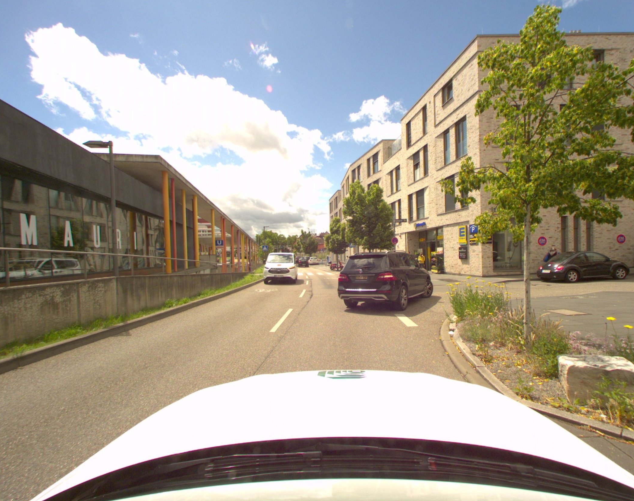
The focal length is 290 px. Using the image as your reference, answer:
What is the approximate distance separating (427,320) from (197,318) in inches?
230

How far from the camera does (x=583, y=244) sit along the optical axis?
16.9 metres

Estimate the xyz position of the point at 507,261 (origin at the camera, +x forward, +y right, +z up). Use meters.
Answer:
(17.24, 11.80, -0.69)

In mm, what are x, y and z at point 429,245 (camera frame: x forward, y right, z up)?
(25756, 10264, 396)

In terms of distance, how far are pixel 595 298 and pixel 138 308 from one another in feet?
43.7

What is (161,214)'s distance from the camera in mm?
18024

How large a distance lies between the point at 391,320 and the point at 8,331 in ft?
23.6

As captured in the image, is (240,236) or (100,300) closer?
(100,300)

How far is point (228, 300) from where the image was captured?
1090 cm

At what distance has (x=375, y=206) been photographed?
17.9 meters

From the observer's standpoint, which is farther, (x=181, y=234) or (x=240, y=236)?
(x=240, y=236)

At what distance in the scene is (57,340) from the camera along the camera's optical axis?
5287mm

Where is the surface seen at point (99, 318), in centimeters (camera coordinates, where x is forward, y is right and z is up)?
(697, -489, -153)

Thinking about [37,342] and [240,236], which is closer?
[37,342]

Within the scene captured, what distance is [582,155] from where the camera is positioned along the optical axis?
3.61 meters

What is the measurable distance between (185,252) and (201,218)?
1313 centimetres

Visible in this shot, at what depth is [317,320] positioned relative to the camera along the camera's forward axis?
7.35 m

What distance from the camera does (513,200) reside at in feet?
13.8

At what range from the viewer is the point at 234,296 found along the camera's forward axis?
39.7 ft

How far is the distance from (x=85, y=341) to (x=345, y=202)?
16135mm

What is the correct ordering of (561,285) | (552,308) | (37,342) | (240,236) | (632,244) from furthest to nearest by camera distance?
(240,236)
(632,244)
(561,285)
(552,308)
(37,342)

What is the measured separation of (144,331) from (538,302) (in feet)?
33.9

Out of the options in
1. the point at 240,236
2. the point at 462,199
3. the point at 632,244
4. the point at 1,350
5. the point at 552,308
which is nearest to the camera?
the point at 462,199
